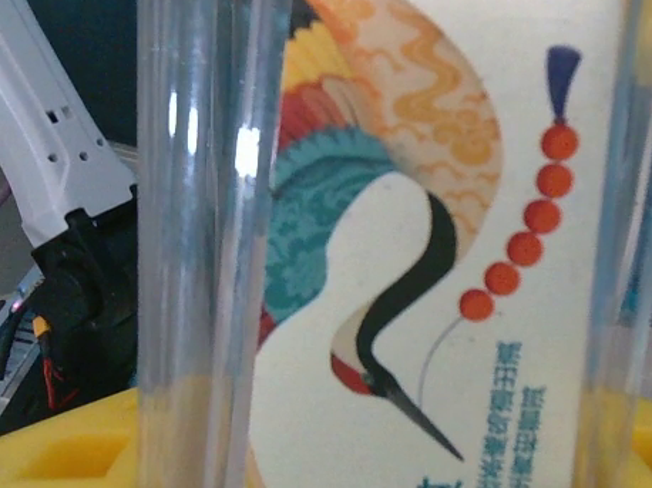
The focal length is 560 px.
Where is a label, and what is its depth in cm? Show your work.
Location: (451, 70)
Edges: (274, 191), (598, 223)
Size in pixels = √((598 − 274)² + (223 − 191)²) = 326 px
True size ≈ 3.5 cm
Depth = focal length × true size / size in pixels = 560 × 3.5 / 326 = 6.0 cm
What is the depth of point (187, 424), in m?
0.063
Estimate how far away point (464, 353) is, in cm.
6.1
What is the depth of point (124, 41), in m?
0.623
